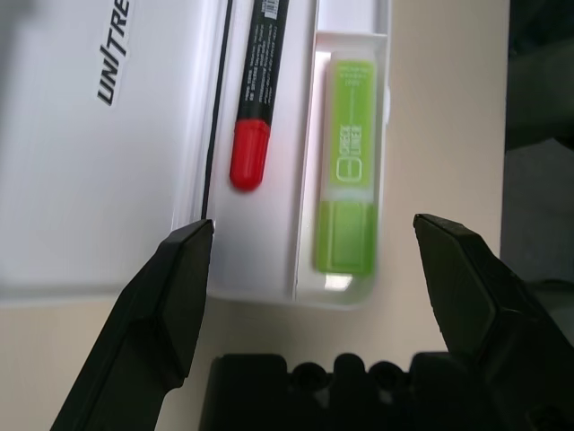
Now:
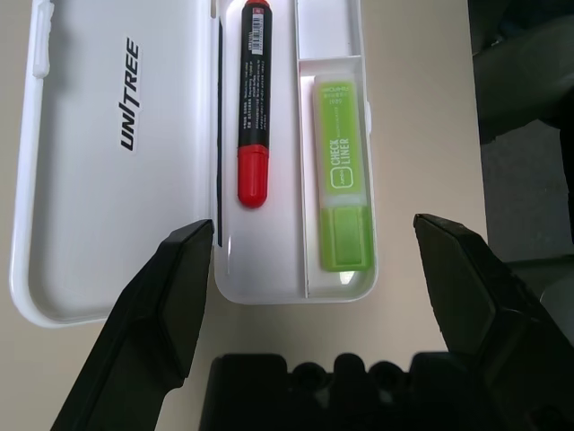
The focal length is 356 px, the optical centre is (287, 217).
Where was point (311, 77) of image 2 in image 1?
[328, 54]
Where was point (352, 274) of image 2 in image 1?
[348, 278]
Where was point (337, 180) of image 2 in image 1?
[344, 171]
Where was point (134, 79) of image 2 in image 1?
[123, 22]
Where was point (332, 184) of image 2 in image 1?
[337, 175]
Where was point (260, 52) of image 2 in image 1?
[274, 16]
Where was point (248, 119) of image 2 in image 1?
[252, 90]
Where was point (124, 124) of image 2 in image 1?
[104, 72]
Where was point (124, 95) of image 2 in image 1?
[108, 38]
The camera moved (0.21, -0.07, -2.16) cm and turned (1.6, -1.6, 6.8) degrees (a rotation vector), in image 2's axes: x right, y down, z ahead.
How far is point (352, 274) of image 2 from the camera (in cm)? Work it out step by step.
Same point in image 1: (348, 278)
Lens distortion: small
Corrected for the turn = (348, 278) rotated by (-1.6, 1.6, -6.8) degrees = (366, 280)
Disparity in x = 366 - 352 = 14 px
Pixels from centre = 366 - 287 = 79 px
Depth = (focal length * move right - pixels from centre * move ahead) / disparity = (356 * 0.21 - 79 * (-2.16)) / 14 = (74.76 - (-170.64)) / 14 = 245.4 / 14 = 17.5 cm
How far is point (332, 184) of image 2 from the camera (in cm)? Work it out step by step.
Same point in image 1: (337, 175)
Lens distortion: small
Corrected for the turn = (337, 175) rotated by (-1.6, 1.6, -6.8) degrees = (342, 179)
Disparity in x = 342 - 332 = 10 px
Pixels from centre = 342 - 287 = 55 px
Depth = (focal length * move right - pixels from centre * move ahead) / disparity = (356 * 0.21 - 55 * (-2.16)) / 10 = (74.76 - (-118.8)) / 10 = 193.56 / 10 = 19.4 cm
